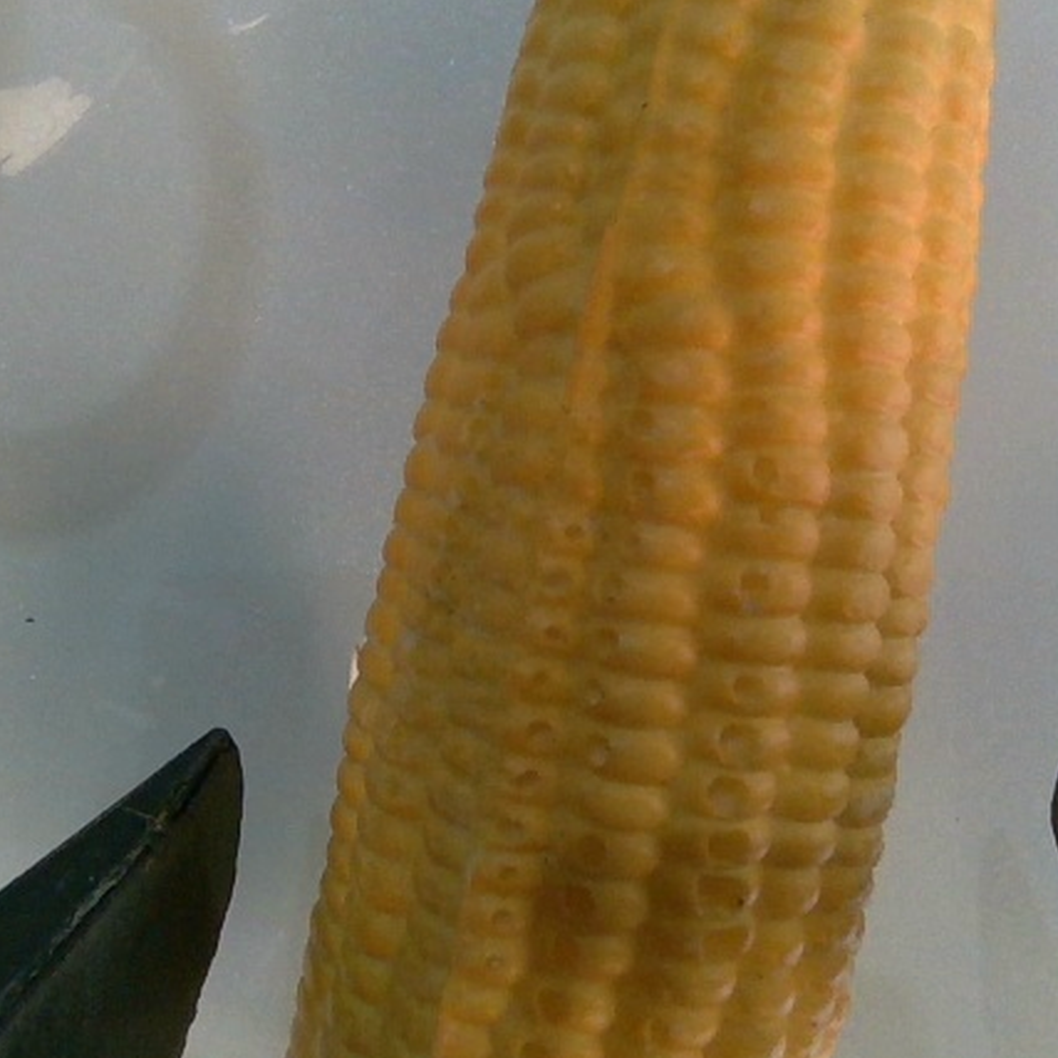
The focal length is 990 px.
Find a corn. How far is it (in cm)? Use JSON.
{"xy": [633, 690], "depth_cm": 7.1}
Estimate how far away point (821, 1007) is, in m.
0.078
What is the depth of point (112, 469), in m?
0.127
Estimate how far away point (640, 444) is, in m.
0.070
